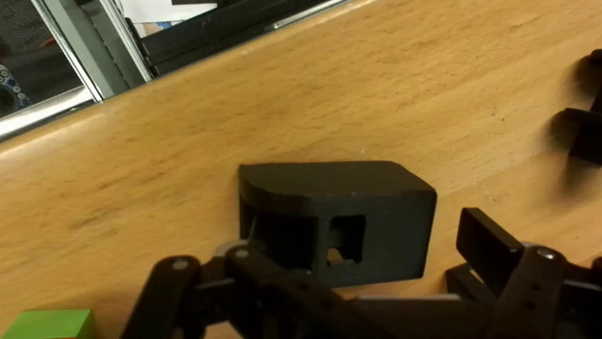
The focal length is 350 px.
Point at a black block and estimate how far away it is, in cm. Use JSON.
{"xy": [337, 215], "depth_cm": 14.2}
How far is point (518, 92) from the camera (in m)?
0.186
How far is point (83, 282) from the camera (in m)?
0.171
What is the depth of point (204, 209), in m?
0.172
